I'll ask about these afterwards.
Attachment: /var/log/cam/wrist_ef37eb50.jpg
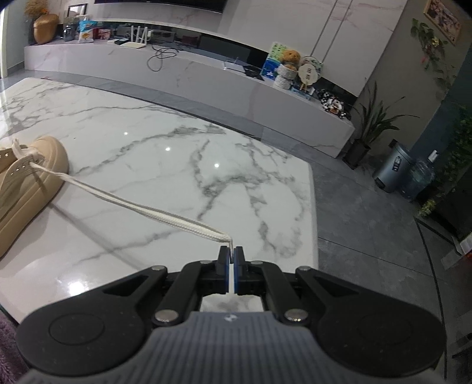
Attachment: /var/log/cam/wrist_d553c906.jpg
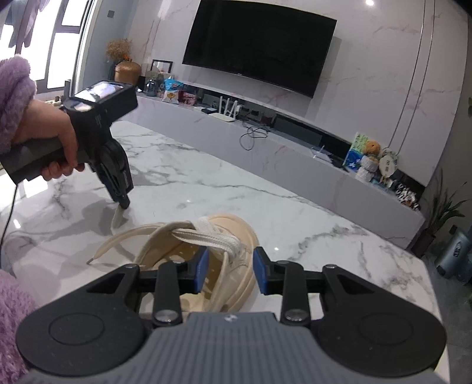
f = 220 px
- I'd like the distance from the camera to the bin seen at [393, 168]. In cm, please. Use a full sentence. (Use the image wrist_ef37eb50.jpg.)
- The bin seen at [393, 168] is at a depth of 147.3 cm.
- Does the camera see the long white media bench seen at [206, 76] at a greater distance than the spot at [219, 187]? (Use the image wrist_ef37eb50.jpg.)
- Yes.
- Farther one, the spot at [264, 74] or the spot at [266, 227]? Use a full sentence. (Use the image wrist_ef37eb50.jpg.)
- Of the two, the spot at [264, 74] and the spot at [266, 227], the farther is the spot at [264, 74].
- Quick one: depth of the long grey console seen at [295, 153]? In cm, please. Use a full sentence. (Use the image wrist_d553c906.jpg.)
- The range from the camera to the long grey console seen at [295, 153] is 148.6 cm.
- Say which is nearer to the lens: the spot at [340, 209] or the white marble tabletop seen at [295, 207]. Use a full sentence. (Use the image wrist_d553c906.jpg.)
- From the camera's viewpoint, the closer of the spot at [340, 209] and the white marble tabletop seen at [295, 207] is the white marble tabletop seen at [295, 207].
